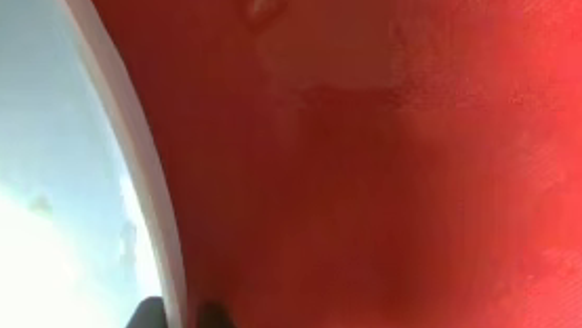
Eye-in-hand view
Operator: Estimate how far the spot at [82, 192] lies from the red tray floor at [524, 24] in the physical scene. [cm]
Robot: Best guess: 6.2 cm.
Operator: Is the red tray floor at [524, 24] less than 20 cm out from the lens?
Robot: Yes
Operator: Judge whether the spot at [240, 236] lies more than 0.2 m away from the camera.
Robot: No
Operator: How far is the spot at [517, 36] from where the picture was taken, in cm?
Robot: Somewhere near 8.6 cm.
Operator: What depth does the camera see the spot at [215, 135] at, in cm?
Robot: 9.7 cm from the camera.
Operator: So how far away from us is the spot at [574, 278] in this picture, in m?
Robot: The depth is 0.093 m.
